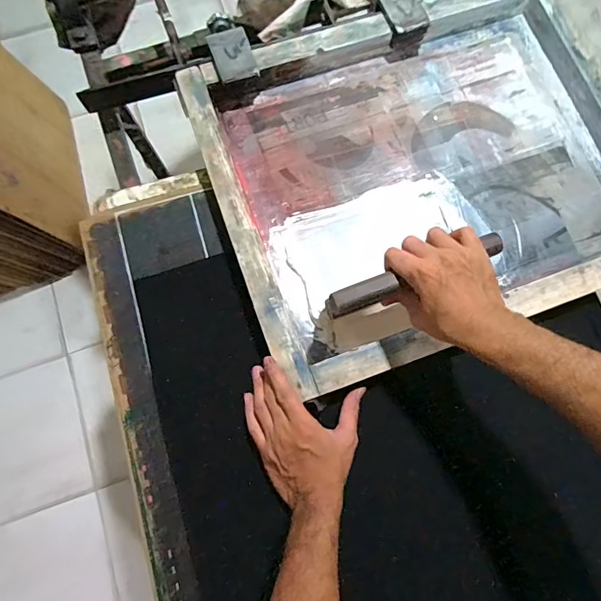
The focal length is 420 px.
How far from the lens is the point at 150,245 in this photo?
56.0 centimetres

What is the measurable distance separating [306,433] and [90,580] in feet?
4.256

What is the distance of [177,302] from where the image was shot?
1.809 ft

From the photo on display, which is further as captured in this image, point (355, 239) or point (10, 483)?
point (10, 483)

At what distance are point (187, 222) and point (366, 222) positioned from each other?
0.237 meters

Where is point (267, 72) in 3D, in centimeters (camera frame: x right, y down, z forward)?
(-4.3, -31.1, 58.5)

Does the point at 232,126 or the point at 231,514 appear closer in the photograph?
the point at 231,514

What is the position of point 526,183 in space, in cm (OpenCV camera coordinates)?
(31.6, -16.4, 57.2)

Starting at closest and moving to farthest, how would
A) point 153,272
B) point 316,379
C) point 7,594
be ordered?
1. point 316,379
2. point 153,272
3. point 7,594

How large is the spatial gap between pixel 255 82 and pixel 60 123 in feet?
3.685

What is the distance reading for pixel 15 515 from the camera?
1.235 meters

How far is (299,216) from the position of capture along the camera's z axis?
566mm

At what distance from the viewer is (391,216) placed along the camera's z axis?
55.9 centimetres

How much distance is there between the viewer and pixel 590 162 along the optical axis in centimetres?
57.7

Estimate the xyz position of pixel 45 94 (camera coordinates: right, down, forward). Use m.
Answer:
(-0.801, -0.652, 1.402)

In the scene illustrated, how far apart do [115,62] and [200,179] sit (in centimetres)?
26.9

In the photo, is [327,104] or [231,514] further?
[327,104]

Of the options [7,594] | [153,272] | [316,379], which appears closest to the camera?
[316,379]

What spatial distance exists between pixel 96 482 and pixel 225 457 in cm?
94.2

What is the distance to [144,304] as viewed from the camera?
545 millimetres

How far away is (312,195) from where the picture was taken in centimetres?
57.4

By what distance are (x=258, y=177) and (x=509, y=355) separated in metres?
0.390

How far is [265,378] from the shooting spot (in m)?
0.495
